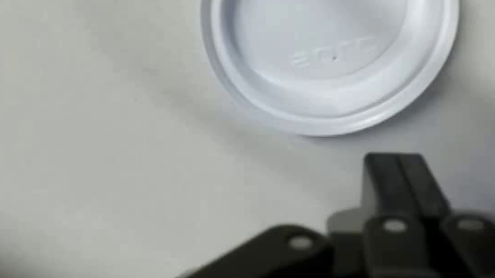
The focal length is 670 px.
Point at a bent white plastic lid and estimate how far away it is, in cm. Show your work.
Position in the image: (328, 5)
Opposite edges: (202, 13), (457, 13)
Size in pixels = 457 - 202 = 255 px
Actual size: about 9.3 cm
Distance = focal length * actual size / size in pixels = 670 * 9.3 / 255 = 24.4 cm
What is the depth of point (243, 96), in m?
0.264
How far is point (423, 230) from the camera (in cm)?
12.8
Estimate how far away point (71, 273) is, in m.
0.317
